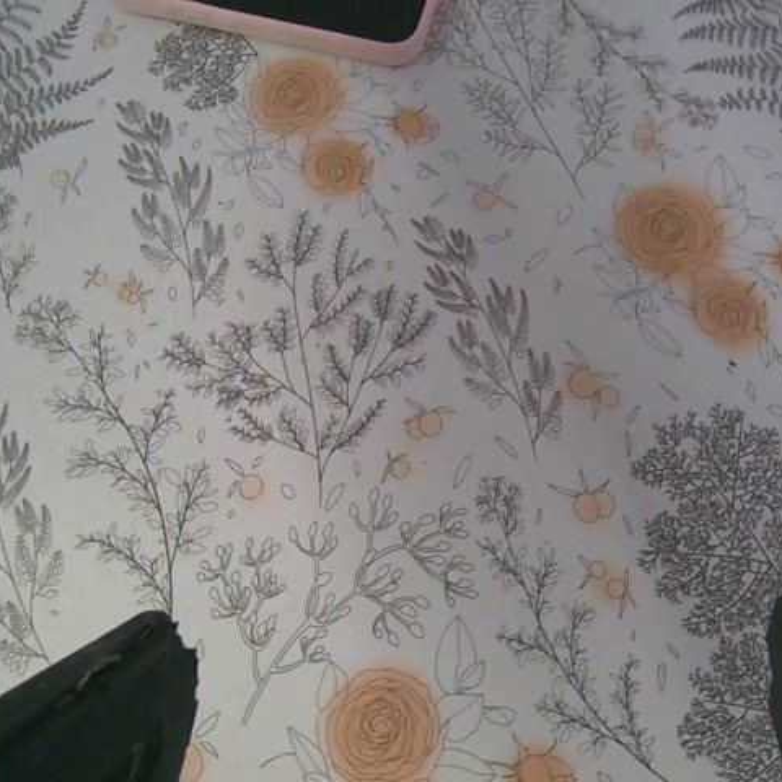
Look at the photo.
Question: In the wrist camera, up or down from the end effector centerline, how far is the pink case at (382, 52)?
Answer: Up: 77 mm

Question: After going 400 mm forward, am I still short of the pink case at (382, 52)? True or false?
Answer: False

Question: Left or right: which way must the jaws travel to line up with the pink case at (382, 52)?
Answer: Left

